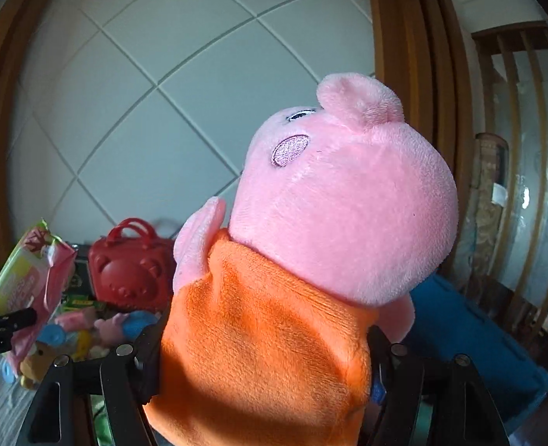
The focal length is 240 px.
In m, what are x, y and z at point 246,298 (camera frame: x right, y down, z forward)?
(-0.010, 0.028, 0.086)

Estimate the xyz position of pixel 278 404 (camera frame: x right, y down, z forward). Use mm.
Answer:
(2, 61, 64)

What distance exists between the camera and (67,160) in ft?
1.947

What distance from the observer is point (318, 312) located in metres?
0.081

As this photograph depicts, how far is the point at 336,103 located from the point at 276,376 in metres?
0.104

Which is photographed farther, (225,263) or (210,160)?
(210,160)

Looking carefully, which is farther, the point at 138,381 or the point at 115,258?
the point at 115,258

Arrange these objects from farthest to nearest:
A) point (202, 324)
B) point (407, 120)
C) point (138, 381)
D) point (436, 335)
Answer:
1. point (407, 120)
2. point (436, 335)
3. point (202, 324)
4. point (138, 381)

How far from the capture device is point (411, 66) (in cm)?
60.7

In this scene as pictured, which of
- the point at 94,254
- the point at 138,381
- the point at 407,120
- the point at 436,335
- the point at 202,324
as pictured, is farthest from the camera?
the point at 407,120

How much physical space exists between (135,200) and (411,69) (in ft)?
3.434

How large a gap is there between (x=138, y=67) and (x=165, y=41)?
0.127 m

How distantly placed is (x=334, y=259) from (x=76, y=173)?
2.973ft

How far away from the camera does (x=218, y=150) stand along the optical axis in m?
0.703

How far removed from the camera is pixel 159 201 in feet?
2.311

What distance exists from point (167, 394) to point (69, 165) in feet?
2.981

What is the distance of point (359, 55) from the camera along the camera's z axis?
68.8 centimetres

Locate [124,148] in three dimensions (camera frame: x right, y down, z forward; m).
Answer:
(-0.479, -0.248, 0.639)

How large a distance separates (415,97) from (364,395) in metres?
0.863

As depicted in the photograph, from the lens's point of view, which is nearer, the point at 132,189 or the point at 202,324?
the point at 202,324

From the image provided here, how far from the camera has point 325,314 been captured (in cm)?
8.1

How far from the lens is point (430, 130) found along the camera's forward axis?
644 mm

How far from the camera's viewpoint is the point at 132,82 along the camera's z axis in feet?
1.924
